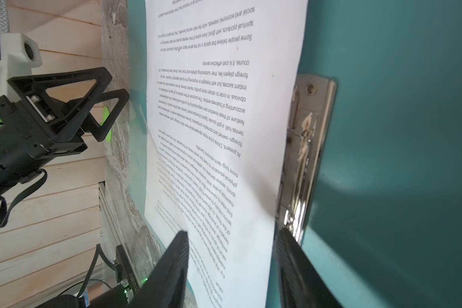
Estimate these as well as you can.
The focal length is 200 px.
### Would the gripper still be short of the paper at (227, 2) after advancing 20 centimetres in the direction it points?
no

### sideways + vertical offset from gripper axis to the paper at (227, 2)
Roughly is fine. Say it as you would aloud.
right zero centimetres, up ten centimetres

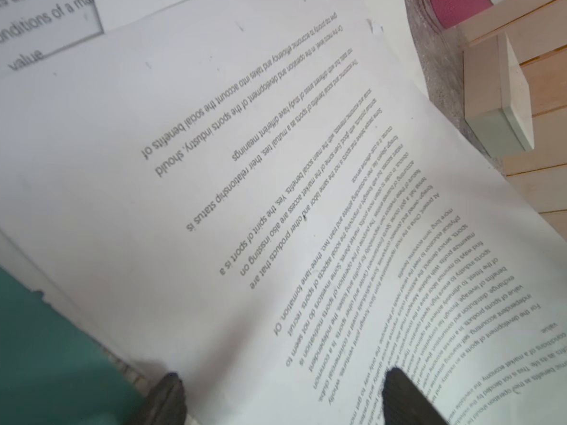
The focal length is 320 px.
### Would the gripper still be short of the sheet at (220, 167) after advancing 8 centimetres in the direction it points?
no

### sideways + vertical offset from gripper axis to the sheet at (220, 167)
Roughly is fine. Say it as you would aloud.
left two centimetres, up five centimetres

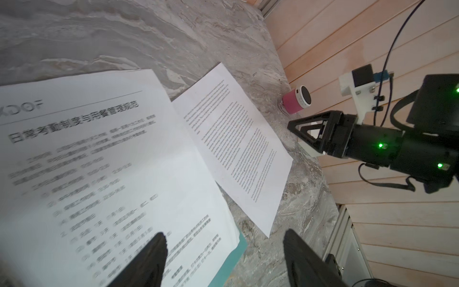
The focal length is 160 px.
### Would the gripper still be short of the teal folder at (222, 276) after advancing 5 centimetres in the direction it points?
yes

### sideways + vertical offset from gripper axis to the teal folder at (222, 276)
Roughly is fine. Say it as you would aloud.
left zero centimetres, down eighteen centimetres

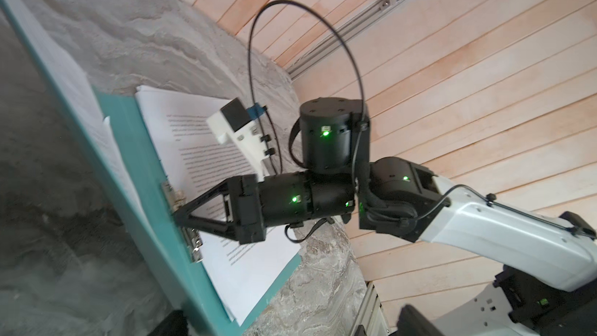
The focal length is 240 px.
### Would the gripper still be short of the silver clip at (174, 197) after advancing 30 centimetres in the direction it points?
no

